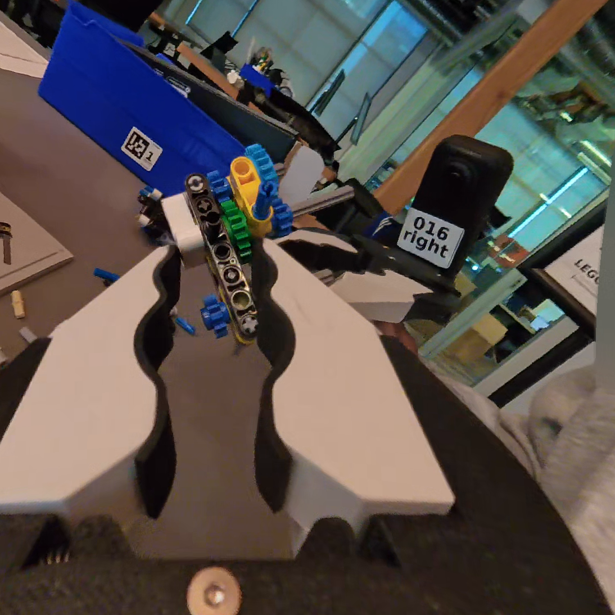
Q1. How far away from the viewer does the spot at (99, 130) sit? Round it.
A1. About 18 inches.

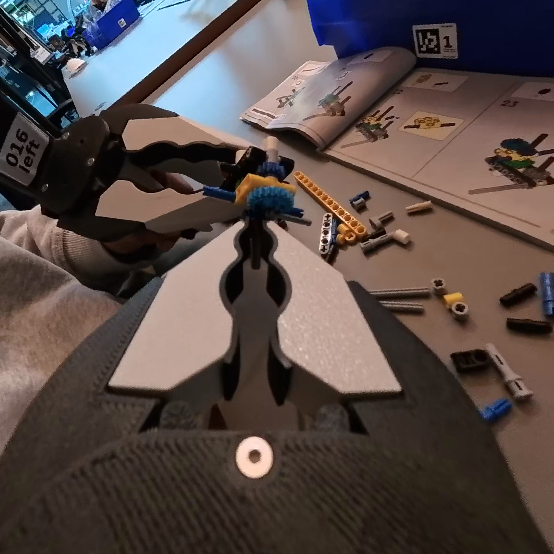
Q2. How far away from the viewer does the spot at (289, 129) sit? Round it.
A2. About 12 inches.

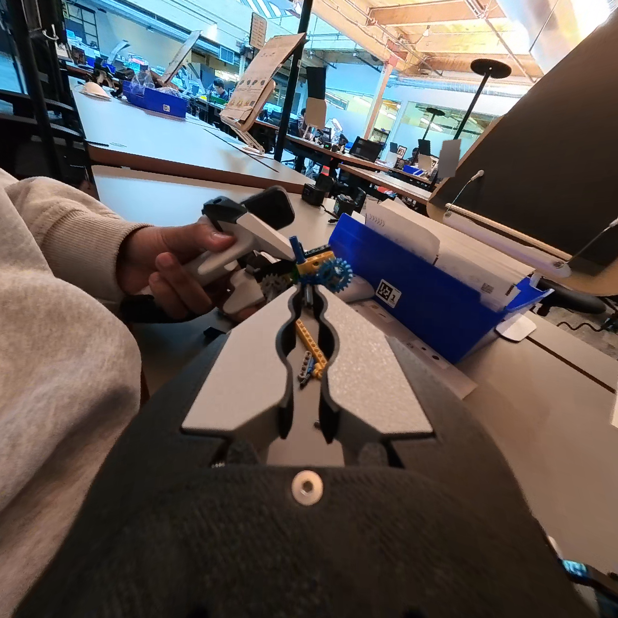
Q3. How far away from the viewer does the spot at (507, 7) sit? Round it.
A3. About 113 inches.

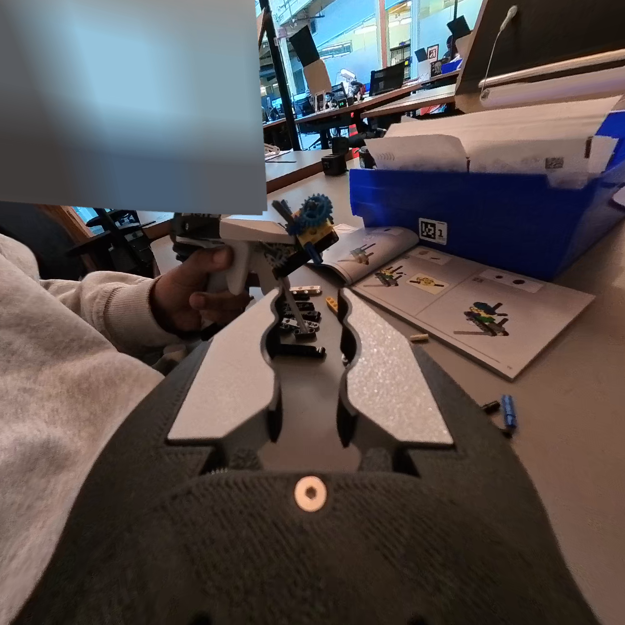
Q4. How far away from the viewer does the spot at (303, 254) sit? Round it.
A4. About 7 inches.

